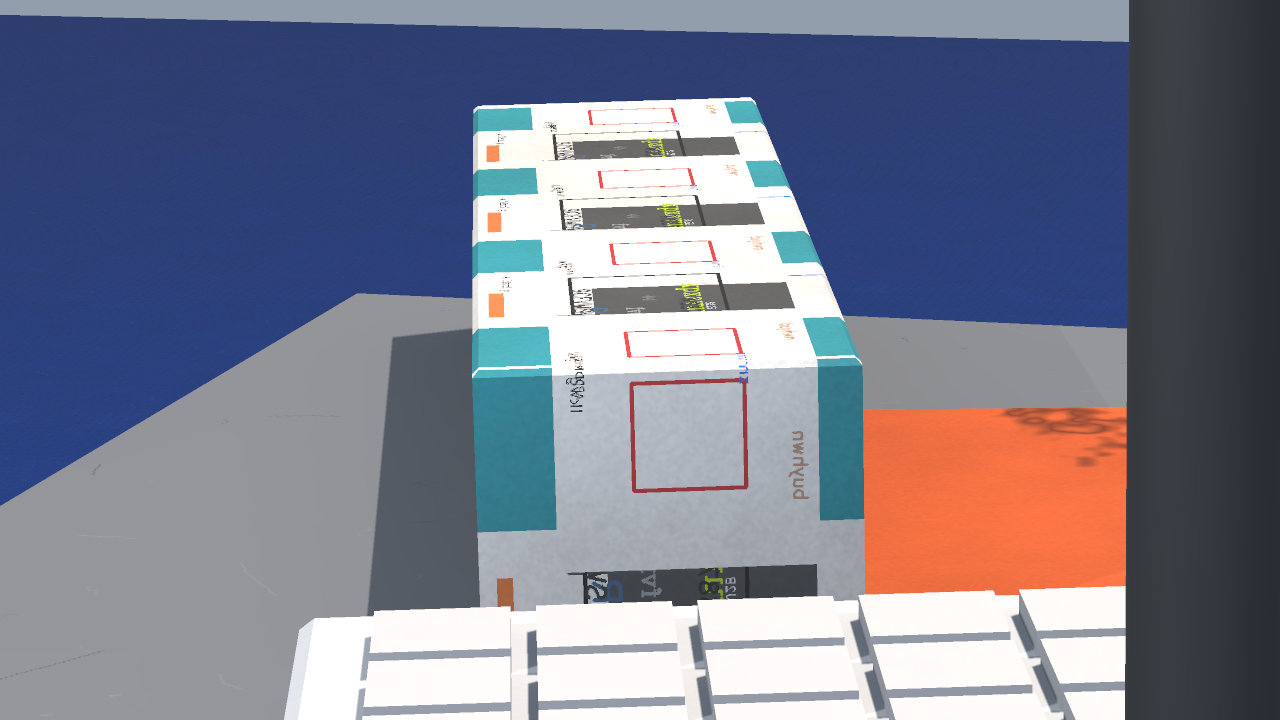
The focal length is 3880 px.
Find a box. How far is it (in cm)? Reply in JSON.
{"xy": [655, 364], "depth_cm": 47.9}
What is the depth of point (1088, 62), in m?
4.75
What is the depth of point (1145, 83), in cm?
27.2
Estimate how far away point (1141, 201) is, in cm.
27.4
